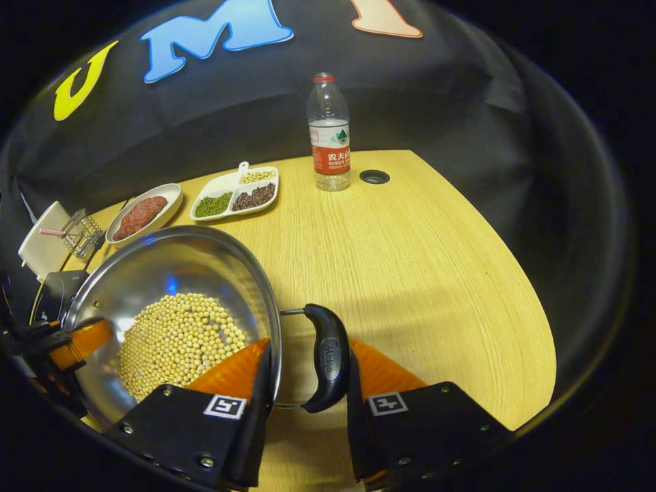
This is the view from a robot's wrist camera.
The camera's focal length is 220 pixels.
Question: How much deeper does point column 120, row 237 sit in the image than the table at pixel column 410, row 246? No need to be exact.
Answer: 45 millimetres

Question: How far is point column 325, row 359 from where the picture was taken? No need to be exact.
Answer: 102 millimetres

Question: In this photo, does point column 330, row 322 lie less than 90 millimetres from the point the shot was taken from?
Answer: no

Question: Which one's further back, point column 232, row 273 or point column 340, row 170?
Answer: point column 340, row 170

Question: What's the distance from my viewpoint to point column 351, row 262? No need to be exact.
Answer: 241 millimetres

